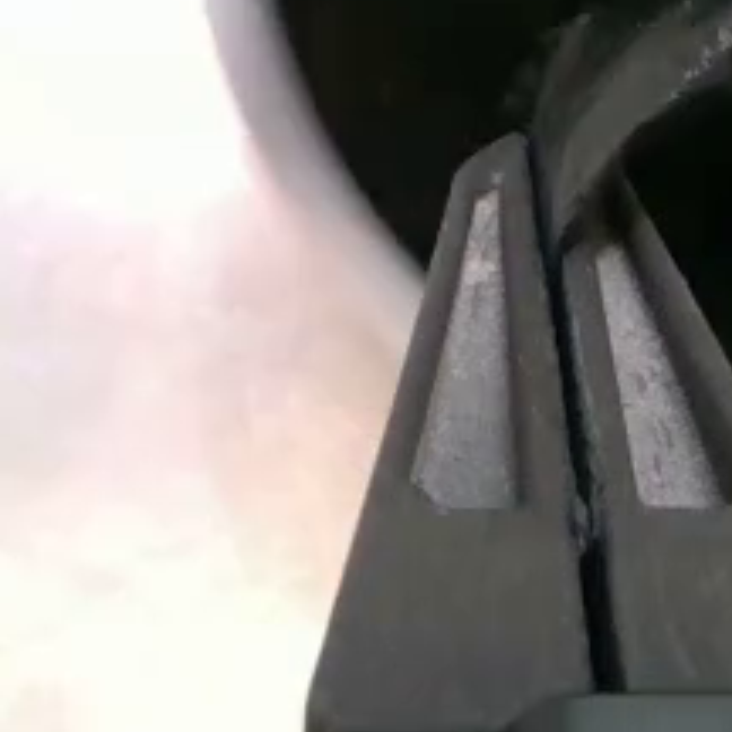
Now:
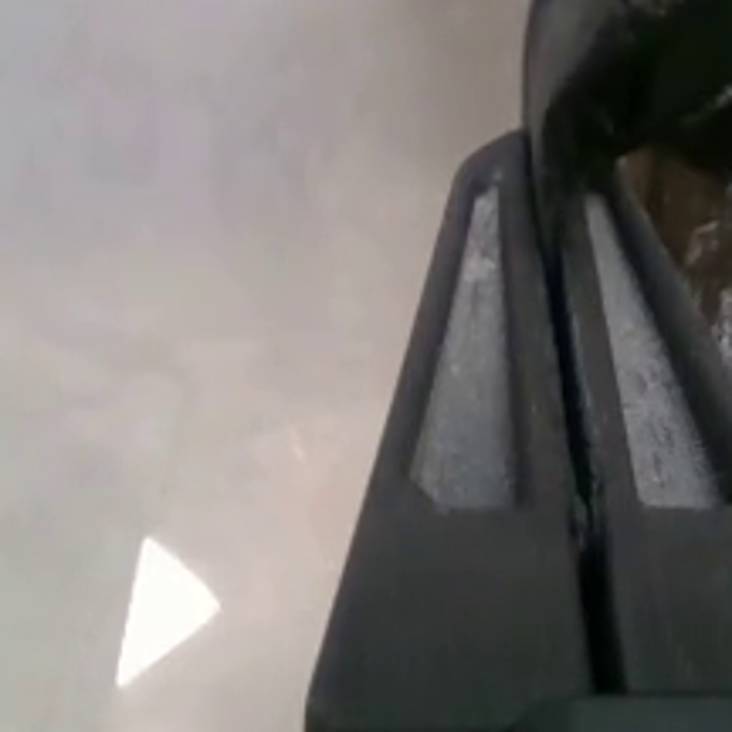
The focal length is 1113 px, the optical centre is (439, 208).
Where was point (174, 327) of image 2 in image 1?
[124, 558]
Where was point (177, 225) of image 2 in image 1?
[128, 462]
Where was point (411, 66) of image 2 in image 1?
[340, 311]
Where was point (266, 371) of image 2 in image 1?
[209, 598]
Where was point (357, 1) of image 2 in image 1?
[291, 256]
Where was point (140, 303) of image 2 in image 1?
[92, 536]
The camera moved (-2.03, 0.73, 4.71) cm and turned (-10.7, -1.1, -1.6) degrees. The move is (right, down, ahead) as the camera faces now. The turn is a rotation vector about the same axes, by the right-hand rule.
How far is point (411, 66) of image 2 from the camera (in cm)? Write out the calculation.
Match in image 1: (340, 311)
Lens distortion: small
With the camera's turn undone = (340, 311) rotated by (10.7, 1.1, 1.6) degrees = (362, 100)
Parallax in x = 362 − 411 = -49 px
Pixels from centre = 362 − 439 = -77 px
Depth = (focal length × move right − pixels from centre × move ahead) ÷ parallax = (1113 × (-2.03) − (-77) × 4.71) ÷ (-49) = (-2259.39 − (-362.67)) ÷ (-49) = -1896.72 ÷ (-49) = 38.7 cm
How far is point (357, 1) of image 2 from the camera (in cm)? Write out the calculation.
Match in image 1: (291, 256)
Lens distortion: small
With the camera's turn undone = (291, 256) rotated by (10.7, 1.1, 1.6) degrees = (313, 43)
Parallax in x = 313 − 357 = -44 px
Pixels from centre = 313 − 439 = -126 px
Depth = (focal length × move right − pixels from centre × move ahead) ÷ parallax = (1113 × (-2.03) − (-126) × 4.71) ÷ (-44) = (-2259.39 − (-593.46)) ÷ (-44) = -1665.93 ÷ (-44) = 37.9 cm
